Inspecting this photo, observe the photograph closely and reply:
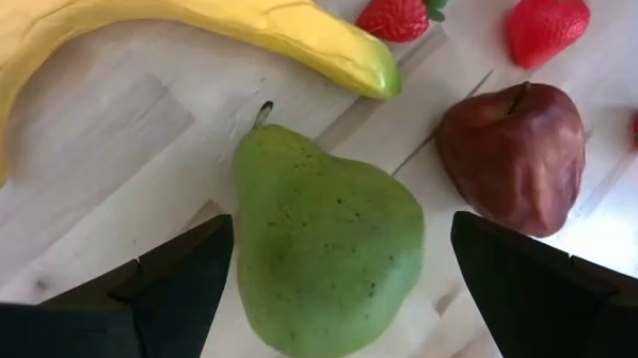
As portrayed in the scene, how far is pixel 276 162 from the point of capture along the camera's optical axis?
0.434ft

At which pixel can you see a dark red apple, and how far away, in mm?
(513, 153), 148 mm

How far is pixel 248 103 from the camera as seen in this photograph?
0.544 feet

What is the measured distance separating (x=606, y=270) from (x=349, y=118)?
13.0 centimetres

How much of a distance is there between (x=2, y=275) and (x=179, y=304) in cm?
11.9

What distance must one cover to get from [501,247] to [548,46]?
0.533 ft

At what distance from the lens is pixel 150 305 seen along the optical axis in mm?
63

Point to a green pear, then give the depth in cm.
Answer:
[325, 249], 10.5 cm

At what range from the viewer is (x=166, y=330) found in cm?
6.9

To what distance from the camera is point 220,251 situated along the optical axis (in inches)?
3.73

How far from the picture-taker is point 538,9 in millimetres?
184

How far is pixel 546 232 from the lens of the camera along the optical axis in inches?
6.66

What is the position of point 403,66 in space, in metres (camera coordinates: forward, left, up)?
(0.190, -0.046, 0.062)

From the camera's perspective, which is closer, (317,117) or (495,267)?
(495,267)

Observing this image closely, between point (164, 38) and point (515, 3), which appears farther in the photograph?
point (515, 3)

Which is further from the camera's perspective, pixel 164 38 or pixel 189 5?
pixel 164 38

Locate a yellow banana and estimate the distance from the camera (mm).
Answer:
(197, 4), 126 mm

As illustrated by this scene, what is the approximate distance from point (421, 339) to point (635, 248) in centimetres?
19.2

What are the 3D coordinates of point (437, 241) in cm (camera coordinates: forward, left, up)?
(20.5, -7.0, -3.7)

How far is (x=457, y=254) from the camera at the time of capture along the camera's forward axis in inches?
4.21
